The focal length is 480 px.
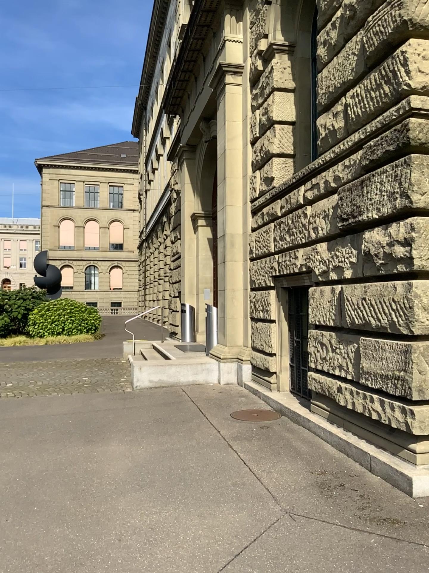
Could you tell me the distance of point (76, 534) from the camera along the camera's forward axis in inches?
120

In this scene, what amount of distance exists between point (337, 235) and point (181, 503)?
300 cm

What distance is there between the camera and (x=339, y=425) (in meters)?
4.87

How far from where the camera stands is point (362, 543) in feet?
9.76

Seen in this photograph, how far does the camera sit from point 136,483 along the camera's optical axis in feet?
12.5

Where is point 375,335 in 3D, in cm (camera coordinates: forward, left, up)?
(427, -144, -49)

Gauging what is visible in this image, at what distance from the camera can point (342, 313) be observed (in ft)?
16.0

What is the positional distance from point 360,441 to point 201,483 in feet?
5.19

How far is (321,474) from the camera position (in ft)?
13.1

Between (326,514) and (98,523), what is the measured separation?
1569mm

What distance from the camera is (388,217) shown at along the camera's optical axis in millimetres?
4164

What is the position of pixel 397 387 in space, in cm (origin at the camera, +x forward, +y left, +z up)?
(397, -153, -89)

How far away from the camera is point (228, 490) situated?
3730 millimetres

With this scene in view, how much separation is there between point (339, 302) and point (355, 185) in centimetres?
117

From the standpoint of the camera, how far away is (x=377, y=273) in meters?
4.30

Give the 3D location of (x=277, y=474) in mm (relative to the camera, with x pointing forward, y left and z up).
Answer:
(4004, -532, -1625)
